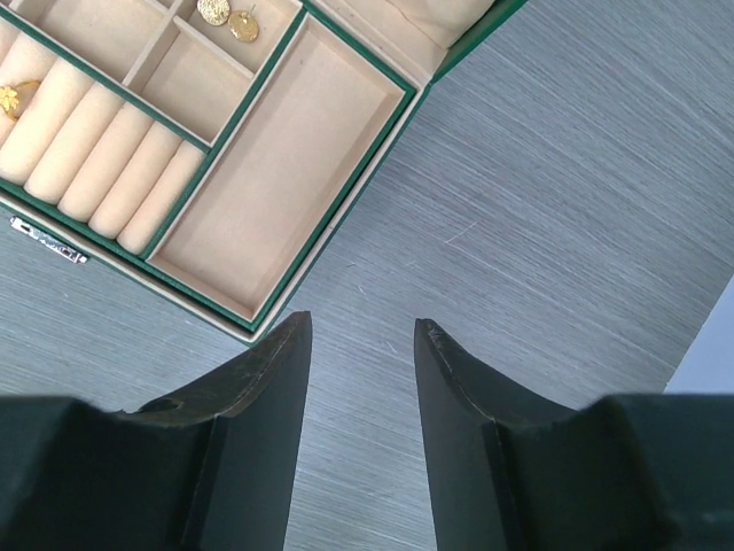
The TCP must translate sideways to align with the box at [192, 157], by 8 cm to the left.
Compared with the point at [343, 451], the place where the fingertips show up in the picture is higher.
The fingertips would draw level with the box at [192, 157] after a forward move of 10 cm.
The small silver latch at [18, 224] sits 18 cm from the gripper's fingertips.
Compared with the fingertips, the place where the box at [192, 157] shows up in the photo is higher.
